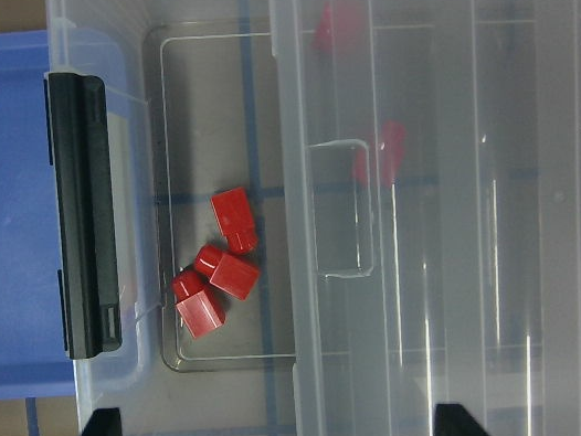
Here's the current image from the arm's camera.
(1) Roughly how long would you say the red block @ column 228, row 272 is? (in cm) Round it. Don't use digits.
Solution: six centimetres
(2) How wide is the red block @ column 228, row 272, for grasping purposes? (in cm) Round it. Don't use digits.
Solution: three centimetres
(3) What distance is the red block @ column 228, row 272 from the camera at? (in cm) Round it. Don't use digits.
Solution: forty-six centimetres
